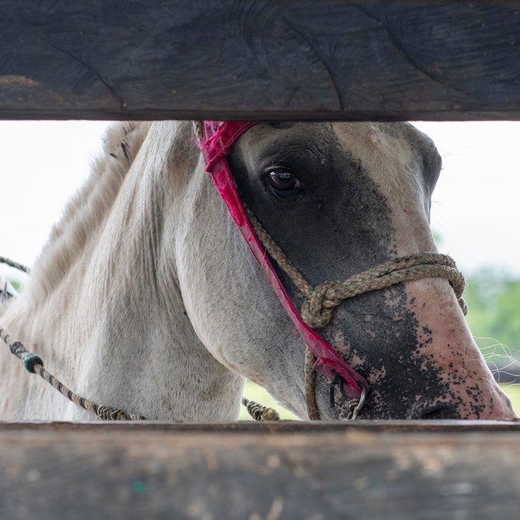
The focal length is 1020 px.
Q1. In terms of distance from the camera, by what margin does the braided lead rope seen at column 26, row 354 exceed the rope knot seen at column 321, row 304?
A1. 0.38 m

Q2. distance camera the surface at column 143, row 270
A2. 1.81 m

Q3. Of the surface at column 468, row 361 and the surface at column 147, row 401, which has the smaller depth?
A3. the surface at column 468, row 361

